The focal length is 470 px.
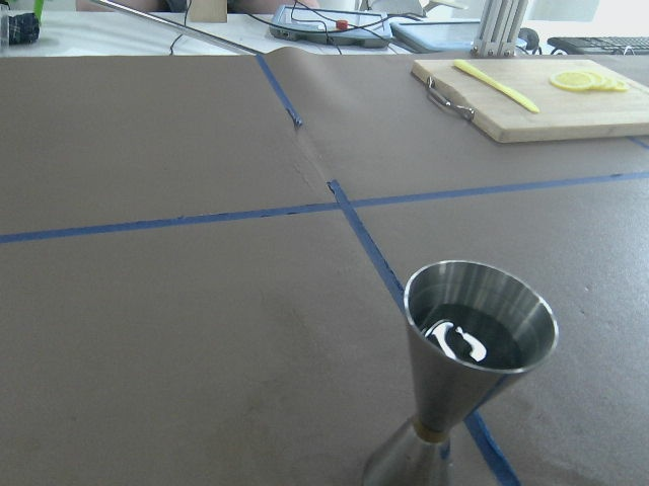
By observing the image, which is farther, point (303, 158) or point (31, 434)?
point (303, 158)

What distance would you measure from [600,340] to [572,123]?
33.8 cm

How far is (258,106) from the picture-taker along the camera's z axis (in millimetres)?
554

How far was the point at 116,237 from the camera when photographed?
34.6cm

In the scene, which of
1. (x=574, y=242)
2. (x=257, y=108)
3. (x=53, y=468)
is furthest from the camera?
(x=257, y=108)

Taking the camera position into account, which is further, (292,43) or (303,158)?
(292,43)

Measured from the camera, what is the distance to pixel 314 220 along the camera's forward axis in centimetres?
38.4

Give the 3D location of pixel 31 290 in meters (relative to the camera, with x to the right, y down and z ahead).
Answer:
(-0.186, 0.028, 0.299)

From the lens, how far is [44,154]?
429 mm

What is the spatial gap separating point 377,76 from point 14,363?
570 millimetres

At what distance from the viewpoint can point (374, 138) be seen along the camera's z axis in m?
0.514

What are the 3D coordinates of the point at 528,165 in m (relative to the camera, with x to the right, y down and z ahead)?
(0.213, -0.084, 0.494)

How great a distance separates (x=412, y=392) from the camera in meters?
0.262

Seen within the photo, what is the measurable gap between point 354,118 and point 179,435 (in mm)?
414

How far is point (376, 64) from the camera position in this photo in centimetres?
71.6

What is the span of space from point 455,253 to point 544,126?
0.875 ft

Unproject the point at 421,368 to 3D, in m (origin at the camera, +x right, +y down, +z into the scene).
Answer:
(0.031, 0.040, 0.154)

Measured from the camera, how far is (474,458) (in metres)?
0.234

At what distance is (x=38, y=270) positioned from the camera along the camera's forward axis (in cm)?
31.3

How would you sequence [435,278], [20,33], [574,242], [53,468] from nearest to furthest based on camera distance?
[435,278], [53,468], [574,242], [20,33]

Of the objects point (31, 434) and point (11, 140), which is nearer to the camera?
point (31, 434)

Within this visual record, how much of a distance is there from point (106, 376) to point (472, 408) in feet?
0.634
